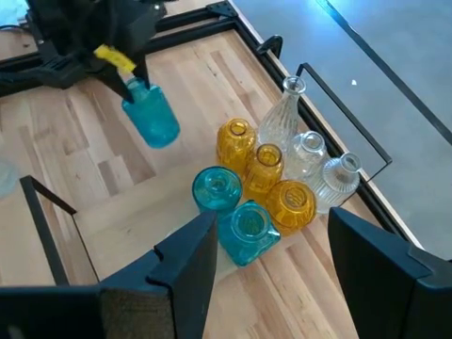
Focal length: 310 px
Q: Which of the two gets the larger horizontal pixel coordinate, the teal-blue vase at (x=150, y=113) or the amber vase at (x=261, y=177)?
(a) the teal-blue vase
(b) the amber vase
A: (b)
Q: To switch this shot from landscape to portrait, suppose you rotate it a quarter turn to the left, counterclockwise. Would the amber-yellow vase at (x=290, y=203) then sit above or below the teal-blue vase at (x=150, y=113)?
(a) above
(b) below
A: (a)
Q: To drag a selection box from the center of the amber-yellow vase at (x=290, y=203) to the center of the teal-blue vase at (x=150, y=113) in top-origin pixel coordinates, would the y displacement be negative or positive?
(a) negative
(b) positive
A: (a)
